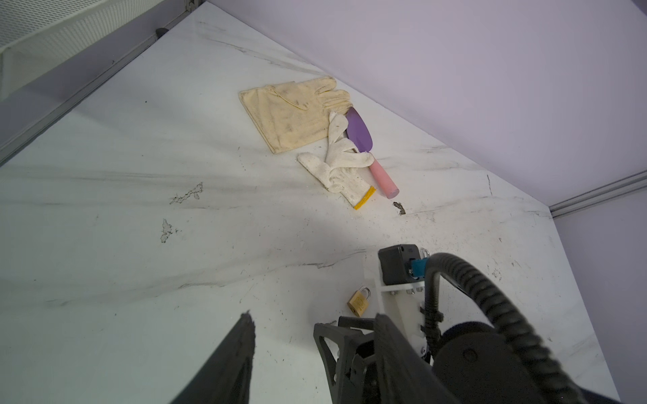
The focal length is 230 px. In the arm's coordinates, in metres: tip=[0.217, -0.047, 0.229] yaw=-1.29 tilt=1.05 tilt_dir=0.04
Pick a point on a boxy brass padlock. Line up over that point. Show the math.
Boxy brass padlock: pixel (359, 301)
Going straight down, the gripper lands at: (242, 338)
Gap right in the picture ≈ 0.156 m
Gap up in the picture ≈ 0.044 m
Picture right, in the arm's axes = (cos(yaw), sin(yaw)) = (cos(-1.29), sin(-1.29)) = (0.277, -0.961)
Picture up, in the arm's axes = (-sin(yaw), cos(yaw)) = (0.961, 0.277)
Move = gap right × picture right + gap up × picture up = 0.156 × (0.277, -0.961) + 0.044 × (0.961, 0.277) = (0.085, -0.138) m
New position = tip + move = (0.217, -0.047) + (0.085, -0.138) = (0.302, -0.185) m
Distance to move = √(0.085² + (-0.138)²) = 0.162 m
Lined up before moving (within 0.02 m)? 0.162 ≥ 0.02, so no
